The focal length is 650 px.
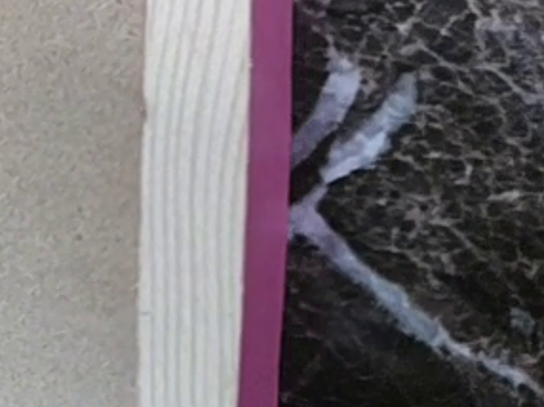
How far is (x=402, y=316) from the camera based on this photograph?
0.092m

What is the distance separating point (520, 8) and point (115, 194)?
6.6 centimetres

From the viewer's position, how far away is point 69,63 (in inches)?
3.83

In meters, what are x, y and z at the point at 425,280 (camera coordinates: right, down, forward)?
(0.022, 0.011, 0.091)

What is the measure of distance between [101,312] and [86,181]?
0.067ft

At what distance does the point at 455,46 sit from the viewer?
0.089m

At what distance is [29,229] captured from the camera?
0.327 ft

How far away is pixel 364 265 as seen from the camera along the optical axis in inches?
3.68

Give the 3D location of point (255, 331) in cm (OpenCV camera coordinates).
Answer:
(-0.2, 1.6, 8.1)

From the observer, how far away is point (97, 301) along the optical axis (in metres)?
0.097

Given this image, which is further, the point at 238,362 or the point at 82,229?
the point at 82,229

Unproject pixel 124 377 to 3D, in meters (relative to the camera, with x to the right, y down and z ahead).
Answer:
(-0.022, 0.027, 0.096)

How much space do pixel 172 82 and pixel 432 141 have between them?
37 millimetres

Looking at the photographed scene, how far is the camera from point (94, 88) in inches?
3.81

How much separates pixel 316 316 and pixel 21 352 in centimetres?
4.9

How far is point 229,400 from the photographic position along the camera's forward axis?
7.6cm

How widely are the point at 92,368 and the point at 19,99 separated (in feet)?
0.147

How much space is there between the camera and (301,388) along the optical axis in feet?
0.316

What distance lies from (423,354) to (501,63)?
0.140 ft

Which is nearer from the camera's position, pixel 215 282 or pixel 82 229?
pixel 215 282
